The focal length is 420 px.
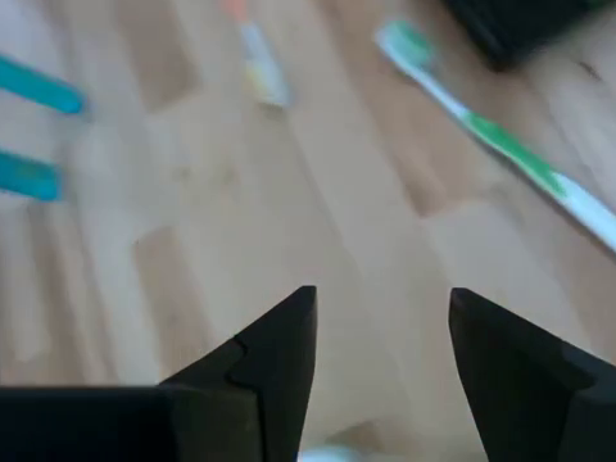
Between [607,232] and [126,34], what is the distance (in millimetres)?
333

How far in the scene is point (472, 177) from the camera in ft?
0.661

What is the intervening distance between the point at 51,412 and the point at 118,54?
335 millimetres

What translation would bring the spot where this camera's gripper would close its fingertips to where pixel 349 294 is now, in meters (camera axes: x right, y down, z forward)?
(0.002, 0.015, 0.112)

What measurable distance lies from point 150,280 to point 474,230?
0.199 m

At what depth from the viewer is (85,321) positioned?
0.292 m

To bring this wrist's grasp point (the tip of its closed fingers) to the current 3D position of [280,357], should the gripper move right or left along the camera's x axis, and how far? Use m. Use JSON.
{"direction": "left", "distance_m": 0.025}

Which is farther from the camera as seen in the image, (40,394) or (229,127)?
(229,127)

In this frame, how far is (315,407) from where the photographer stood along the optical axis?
0.716ft

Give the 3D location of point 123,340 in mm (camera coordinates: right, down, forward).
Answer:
(-117, 70, 276)

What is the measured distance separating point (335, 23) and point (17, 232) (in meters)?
0.280

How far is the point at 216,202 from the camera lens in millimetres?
262

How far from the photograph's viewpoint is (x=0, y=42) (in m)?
0.376

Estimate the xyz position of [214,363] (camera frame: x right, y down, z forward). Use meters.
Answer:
(-0.015, 0.021, 0.068)

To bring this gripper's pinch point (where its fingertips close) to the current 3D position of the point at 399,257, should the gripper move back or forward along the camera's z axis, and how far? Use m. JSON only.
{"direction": "forward", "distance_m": 0.103}

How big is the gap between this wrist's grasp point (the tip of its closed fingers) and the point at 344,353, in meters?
0.117

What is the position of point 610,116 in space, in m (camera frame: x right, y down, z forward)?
(0.139, -0.053, 0.180)

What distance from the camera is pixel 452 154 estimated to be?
20.7 centimetres

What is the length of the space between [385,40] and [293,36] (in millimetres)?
67

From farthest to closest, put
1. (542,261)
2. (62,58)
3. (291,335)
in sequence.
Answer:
(62,58), (542,261), (291,335)

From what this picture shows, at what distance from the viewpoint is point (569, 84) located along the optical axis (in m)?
0.189

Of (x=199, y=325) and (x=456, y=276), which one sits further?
(x=199, y=325)

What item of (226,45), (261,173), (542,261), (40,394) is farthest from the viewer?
(226,45)

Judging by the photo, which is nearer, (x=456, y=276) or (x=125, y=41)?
(x=456, y=276)

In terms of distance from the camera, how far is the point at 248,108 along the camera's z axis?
0.263 meters

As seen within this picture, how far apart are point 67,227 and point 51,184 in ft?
0.110

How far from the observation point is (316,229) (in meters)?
0.232
